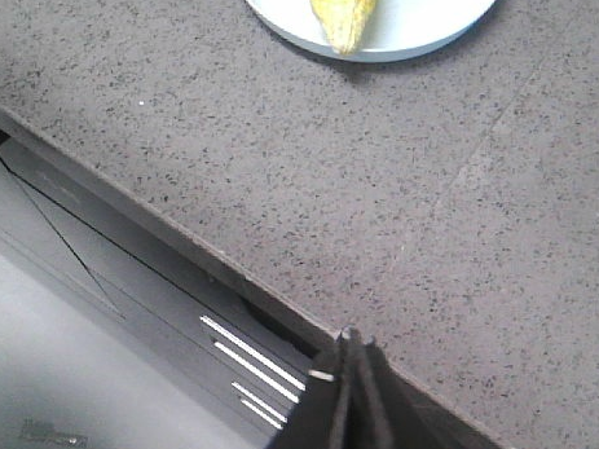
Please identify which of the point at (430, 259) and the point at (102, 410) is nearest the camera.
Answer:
The point at (430, 259)
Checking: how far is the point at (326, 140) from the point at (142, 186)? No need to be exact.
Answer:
Approx. 4 in
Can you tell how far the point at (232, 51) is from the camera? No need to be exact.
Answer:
Approx. 16 in
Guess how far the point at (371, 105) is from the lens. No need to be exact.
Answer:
Approx. 15 in
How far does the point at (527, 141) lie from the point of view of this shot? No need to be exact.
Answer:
Approx. 14 in
